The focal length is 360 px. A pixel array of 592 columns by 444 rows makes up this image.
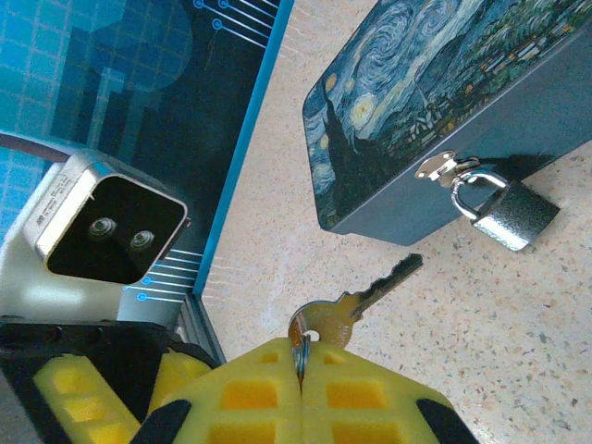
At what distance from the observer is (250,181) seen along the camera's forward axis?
582 millimetres

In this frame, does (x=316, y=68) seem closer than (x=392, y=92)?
No

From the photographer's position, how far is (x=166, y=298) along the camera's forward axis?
2.486 ft

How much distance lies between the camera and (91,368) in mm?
111

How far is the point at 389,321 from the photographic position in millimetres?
269

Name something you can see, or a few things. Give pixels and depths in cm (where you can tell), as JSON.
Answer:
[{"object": "box", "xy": [436, 120], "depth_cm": 17.2}, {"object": "key", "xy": [378, 285]}]

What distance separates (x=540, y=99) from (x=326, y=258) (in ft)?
0.768

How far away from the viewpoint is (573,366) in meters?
0.167

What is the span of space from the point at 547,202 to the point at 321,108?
0.521 feet

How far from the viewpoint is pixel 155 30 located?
0.608 m

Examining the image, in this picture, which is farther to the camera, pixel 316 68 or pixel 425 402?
pixel 316 68

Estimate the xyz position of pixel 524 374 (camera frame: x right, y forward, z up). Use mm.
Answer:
(117, 184, -76)

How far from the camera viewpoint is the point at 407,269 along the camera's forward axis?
8.9cm

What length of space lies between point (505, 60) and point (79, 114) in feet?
2.129

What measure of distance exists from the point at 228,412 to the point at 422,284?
214mm

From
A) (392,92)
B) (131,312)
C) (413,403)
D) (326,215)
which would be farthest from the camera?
(131,312)

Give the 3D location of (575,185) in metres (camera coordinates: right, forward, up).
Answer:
(0.141, 0.182, 0.020)

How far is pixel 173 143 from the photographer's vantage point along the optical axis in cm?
67.6
